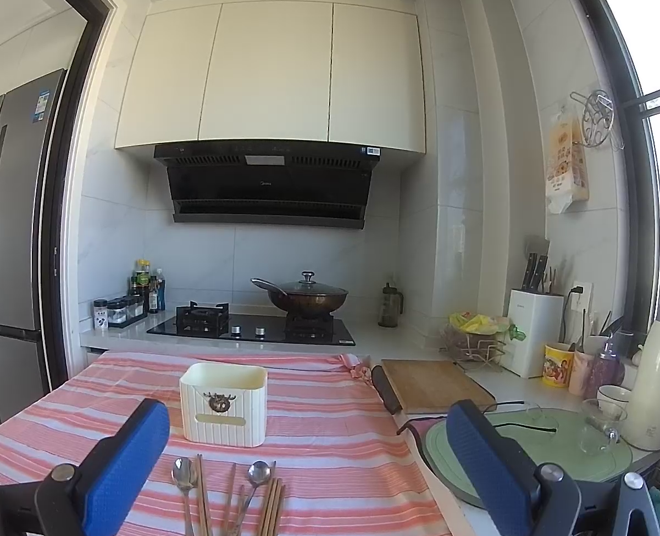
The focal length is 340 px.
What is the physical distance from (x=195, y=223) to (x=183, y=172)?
0.29m

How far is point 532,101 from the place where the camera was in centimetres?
95.4

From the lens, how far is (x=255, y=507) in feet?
1.28

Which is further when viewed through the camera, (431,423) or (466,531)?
(431,423)

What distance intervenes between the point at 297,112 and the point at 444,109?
0.55 meters

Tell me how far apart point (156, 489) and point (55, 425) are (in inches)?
12.38

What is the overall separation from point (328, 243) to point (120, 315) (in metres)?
0.97

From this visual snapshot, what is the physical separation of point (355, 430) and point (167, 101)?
4.375 ft

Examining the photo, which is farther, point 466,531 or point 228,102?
point 228,102

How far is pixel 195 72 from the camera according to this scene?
1139 mm

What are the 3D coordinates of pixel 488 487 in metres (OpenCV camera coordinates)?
(0.048, 0.062, 0.075)

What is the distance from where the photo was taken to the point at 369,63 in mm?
1199

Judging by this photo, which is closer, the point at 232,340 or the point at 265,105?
the point at 232,340

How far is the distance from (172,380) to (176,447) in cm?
32.9

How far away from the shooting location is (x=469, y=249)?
1.14 meters

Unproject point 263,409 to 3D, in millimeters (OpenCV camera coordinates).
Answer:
(-121, 262, 578)

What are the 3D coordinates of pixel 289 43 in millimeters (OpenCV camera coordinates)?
(-145, -934, 1167)

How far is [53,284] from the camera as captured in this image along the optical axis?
0.86 meters

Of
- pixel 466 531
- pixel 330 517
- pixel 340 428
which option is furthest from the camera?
pixel 340 428

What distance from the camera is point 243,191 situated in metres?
1.41

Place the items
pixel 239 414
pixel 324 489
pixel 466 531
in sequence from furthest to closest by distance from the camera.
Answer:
pixel 239 414 → pixel 324 489 → pixel 466 531

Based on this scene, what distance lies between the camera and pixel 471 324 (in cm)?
95.3

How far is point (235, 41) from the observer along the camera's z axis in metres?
1.15
